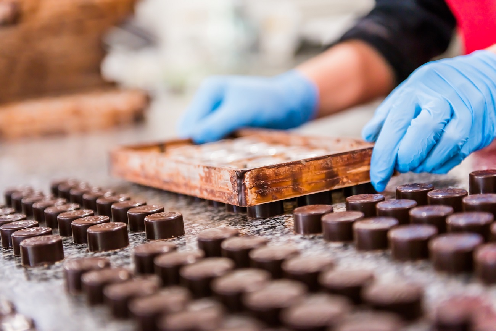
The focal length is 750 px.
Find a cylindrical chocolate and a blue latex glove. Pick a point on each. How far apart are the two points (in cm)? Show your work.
Cylindrical chocolate: pixel (274, 299), depth ≈ 41.5 cm
Blue latex glove: pixel (248, 104), depth ≈ 81.0 cm
Gap across the image ≈ 14.0 cm
Depth gap = 81.0 − 41.5 = 39.5 cm
Total distance = √(gap across the image² + depth gap²) = √(14.0² + 39.5²) = 41.9 cm
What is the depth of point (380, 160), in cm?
56.5
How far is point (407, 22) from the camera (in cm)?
82.5
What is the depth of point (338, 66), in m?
0.884
